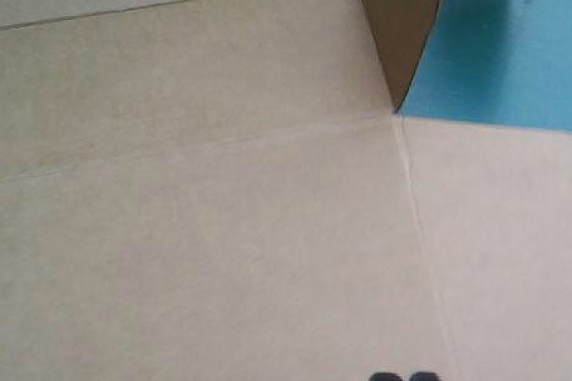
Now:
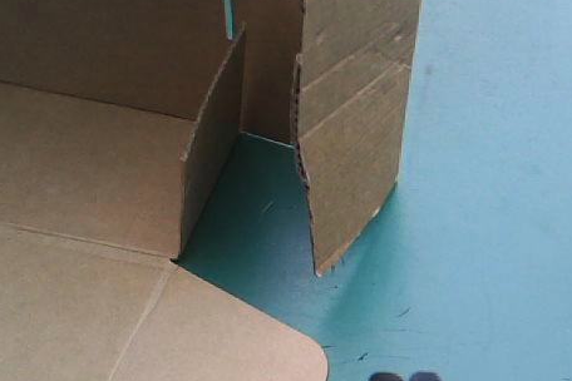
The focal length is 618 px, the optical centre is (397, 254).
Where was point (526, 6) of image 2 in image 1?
out of view
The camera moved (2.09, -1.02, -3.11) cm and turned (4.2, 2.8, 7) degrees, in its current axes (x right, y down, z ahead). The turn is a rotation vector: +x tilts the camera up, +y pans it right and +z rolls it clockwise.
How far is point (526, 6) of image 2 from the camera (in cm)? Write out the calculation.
Match in image 1: out of view, so can't triangulate
Estimated depth ≈ 46.5 cm
